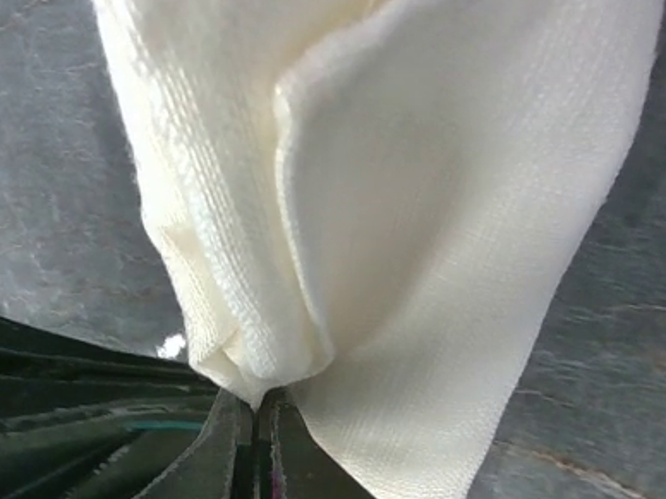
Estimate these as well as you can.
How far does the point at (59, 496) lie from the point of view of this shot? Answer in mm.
around 150 millimetres
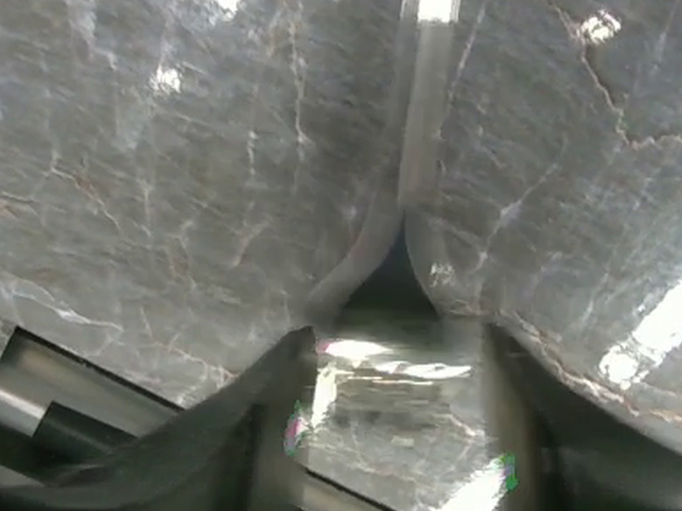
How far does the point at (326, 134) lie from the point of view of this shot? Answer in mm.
around 134 millimetres
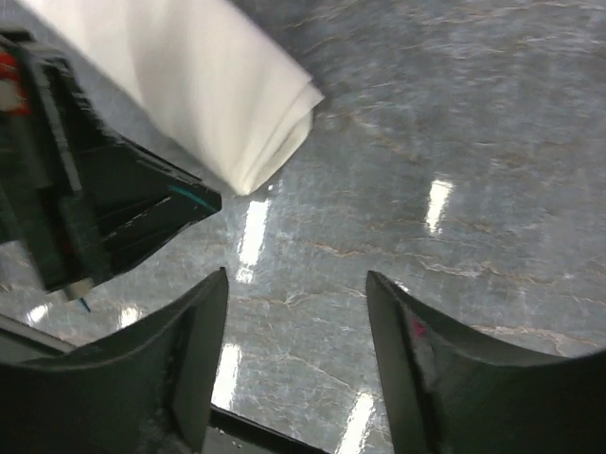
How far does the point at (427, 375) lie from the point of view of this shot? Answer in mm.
around 77 millimetres
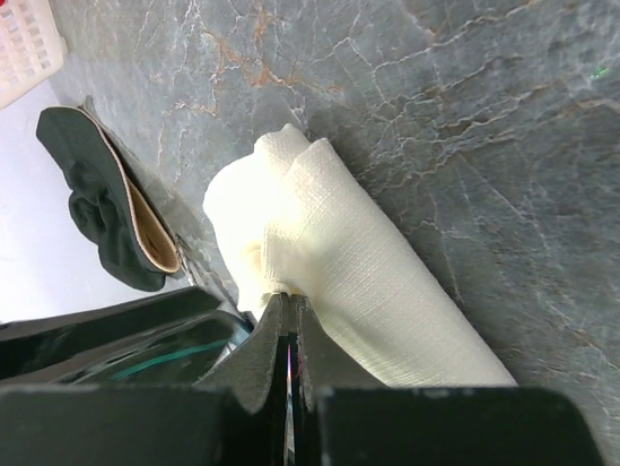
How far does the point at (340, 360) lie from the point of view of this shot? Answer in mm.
around 90 millimetres
